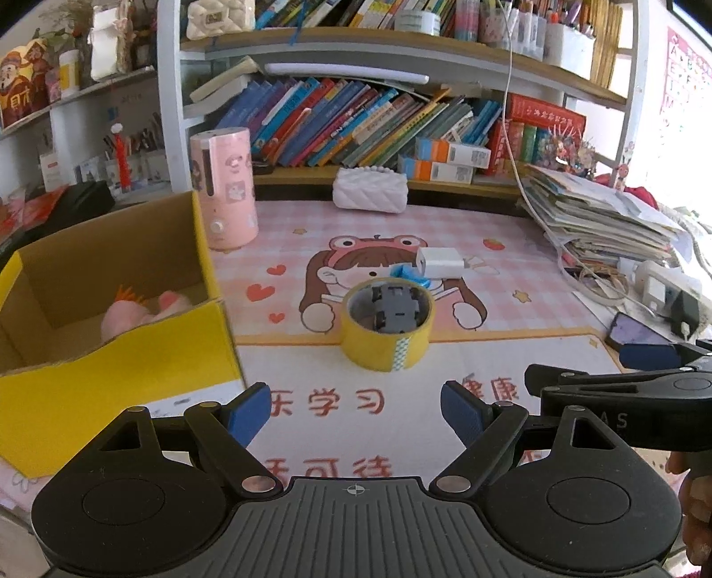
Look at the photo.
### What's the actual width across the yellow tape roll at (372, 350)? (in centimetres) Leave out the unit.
7.8

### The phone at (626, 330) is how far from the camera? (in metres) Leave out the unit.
0.324

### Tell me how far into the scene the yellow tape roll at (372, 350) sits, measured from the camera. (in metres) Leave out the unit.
0.274

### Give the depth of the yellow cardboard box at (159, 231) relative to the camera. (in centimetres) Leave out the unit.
30.6

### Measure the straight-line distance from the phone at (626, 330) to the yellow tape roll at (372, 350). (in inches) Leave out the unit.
13.3

